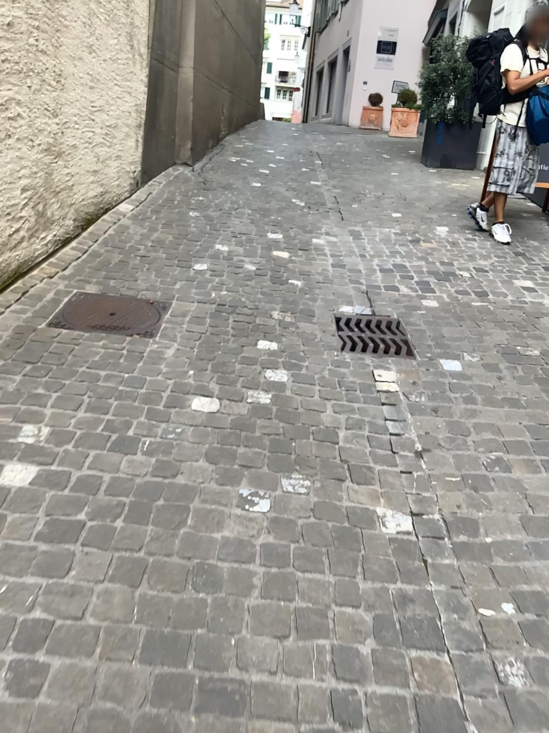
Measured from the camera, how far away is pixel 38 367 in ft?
8.34

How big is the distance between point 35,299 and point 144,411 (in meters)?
1.22

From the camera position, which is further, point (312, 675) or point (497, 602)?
point (497, 602)

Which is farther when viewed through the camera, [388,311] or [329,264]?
[329,264]

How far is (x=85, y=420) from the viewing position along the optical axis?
2.24 metres

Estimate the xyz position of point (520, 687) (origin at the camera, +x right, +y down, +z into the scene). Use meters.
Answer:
(0.58, 0.75, 1.49)

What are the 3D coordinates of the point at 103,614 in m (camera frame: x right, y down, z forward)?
(-0.41, 0.59, 1.51)

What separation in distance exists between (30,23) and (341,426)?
2514mm

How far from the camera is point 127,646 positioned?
1.44 meters

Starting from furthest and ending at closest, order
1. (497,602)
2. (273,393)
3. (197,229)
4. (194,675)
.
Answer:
(197,229), (273,393), (497,602), (194,675)

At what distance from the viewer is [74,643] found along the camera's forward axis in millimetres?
1427

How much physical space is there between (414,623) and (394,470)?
2.18 feet

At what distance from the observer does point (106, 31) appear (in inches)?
167

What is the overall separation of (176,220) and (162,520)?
3.42 meters

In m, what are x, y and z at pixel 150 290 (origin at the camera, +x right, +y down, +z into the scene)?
(-0.69, -0.42, 3.49)

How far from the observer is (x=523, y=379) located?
289 centimetres

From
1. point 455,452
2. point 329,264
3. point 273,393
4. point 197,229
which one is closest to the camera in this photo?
point 455,452

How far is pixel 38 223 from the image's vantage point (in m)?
3.40

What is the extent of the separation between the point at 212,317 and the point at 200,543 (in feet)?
5.38

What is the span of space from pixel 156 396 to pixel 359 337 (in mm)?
1190

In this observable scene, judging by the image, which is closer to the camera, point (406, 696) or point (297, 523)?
point (406, 696)

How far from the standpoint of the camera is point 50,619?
148cm

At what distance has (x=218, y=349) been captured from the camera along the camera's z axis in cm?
288
